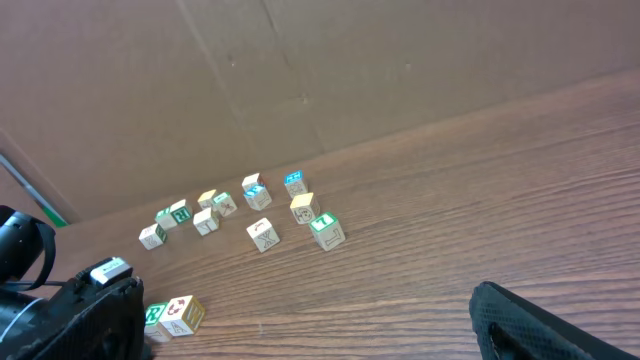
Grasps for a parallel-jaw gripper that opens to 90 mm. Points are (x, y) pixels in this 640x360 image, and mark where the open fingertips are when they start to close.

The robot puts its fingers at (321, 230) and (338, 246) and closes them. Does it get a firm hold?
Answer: Yes

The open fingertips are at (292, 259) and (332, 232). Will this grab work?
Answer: No

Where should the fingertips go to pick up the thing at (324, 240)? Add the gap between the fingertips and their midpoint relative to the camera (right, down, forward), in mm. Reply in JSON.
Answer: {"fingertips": [[311, 254], [352, 228]], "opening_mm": 59, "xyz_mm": [19, 75, 392]}

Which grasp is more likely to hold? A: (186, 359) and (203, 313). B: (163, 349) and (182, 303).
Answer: B

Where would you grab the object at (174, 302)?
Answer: [[171, 348], [203, 296]]

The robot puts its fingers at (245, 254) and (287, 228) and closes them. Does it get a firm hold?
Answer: Yes

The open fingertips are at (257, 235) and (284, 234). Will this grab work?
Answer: Yes

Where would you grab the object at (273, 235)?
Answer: [[249, 250], [282, 229]]

